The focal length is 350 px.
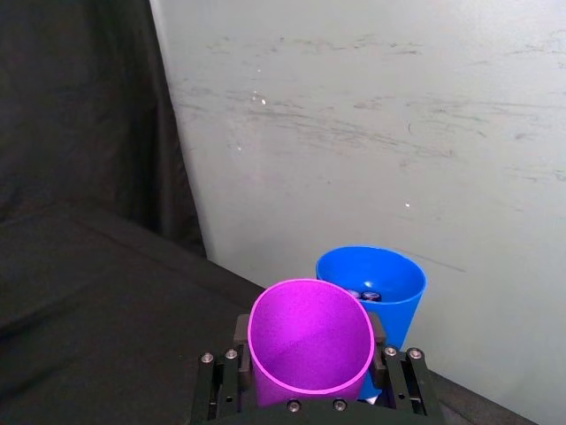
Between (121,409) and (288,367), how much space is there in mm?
234

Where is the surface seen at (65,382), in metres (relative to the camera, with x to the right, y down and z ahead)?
(-0.217, 0.170, 0.345)

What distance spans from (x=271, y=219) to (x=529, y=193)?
513mm

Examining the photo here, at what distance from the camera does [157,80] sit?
32.19 inches

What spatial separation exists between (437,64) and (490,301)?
375mm

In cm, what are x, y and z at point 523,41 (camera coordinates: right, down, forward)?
(28.3, -20.2, 40.6)

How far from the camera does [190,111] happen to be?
2.849 ft

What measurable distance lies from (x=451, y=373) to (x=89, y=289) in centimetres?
64.6

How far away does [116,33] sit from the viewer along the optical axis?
0.725 metres

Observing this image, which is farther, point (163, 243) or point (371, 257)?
point (163, 243)

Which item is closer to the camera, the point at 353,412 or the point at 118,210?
the point at 353,412

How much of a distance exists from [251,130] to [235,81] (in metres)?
0.105

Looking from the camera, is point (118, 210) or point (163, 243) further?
point (118, 210)

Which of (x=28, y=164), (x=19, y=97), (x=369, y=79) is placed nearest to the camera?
(x=369, y=79)

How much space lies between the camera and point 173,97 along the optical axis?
2.934ft

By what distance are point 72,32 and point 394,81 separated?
2.001 feet

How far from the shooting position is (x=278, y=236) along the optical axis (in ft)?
2.737

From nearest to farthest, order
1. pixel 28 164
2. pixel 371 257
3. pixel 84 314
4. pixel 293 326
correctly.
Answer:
pixel 293 326 → pixel 371 257 → pixel 84 314 → pixel 28 164

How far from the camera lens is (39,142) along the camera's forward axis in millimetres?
675

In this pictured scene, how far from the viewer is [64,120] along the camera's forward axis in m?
0.695

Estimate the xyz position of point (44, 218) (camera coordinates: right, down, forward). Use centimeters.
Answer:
(-45.9, 1.0, 66.6)

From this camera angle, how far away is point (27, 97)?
2.106 ft

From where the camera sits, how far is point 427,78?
488mm
